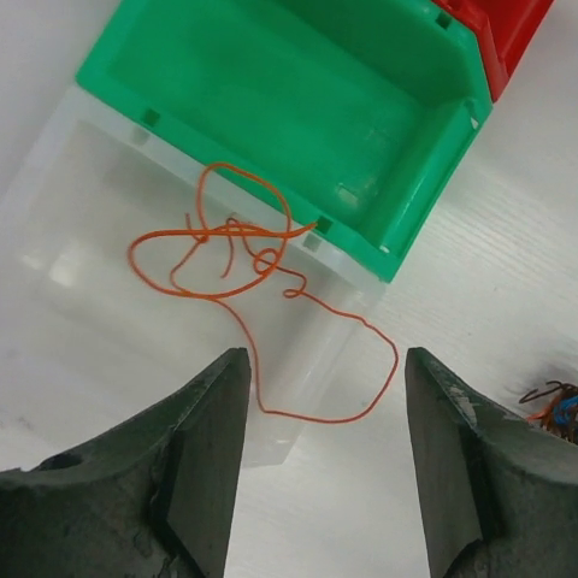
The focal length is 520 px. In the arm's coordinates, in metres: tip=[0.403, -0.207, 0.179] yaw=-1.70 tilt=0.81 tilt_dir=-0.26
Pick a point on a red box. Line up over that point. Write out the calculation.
Red box: at (489, 23)
Spot straight below the gripper: (291, 298)
Gap right in the picture ≈ 0.091 m
Gap up in the picture ≈ 0.137 m
Picture right, in the arm's axes = (cos(yaw), sin(yaw)) = (cos(-1.70), sin(-1.70)) = (-0.129, -0.992)
Picture up, in the arm's axes = (-sin(yaw), cos(yaw)) = (0.992, -0.129)
Move = gap right × picture right + gap up × picture up = 0.091 × (-0.129, -0.992) + 0.137 × (0.992, -0.129) = (0.124, -0.108) m
Goal = tip + move = (0.403, -0.207) + (0.124, -0.108) = (0.527, -0.315) m
Length of the move = √(0.124² + (-0.108)²) = 0.164 m
Lined up before moving (within 0.02 m)? 0.164 ≥ 0.02, so no
